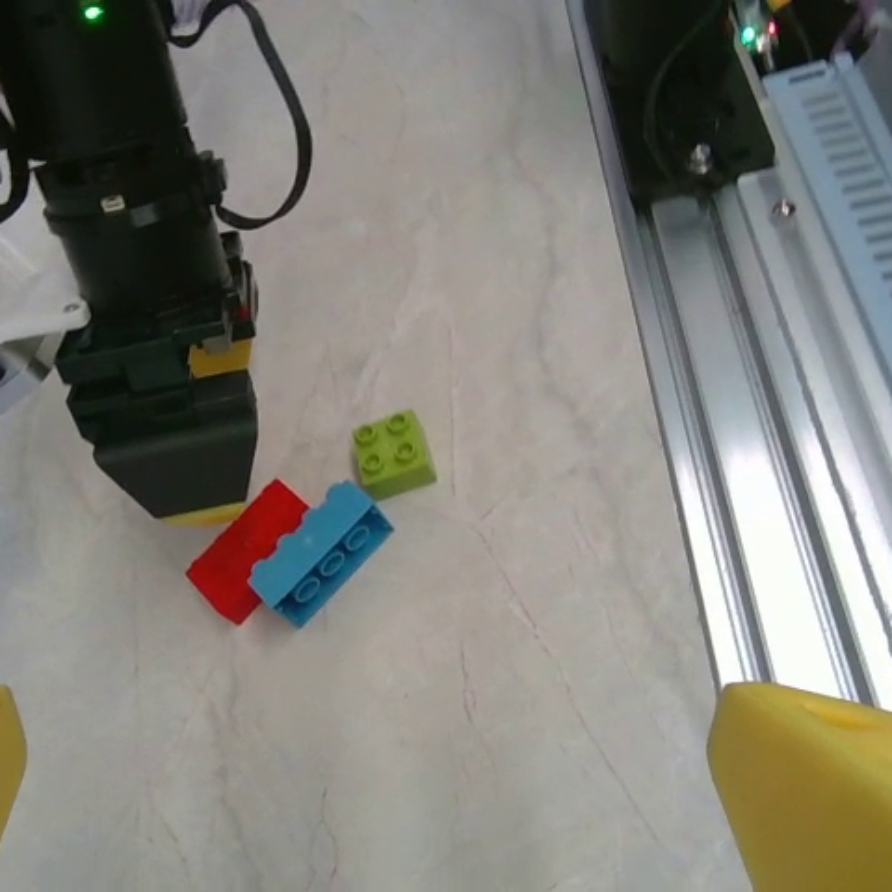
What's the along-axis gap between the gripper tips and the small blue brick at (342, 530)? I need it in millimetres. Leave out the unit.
200
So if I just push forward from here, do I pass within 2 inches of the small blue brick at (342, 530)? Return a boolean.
false
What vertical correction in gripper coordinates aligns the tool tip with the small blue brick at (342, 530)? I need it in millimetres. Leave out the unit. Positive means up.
-98
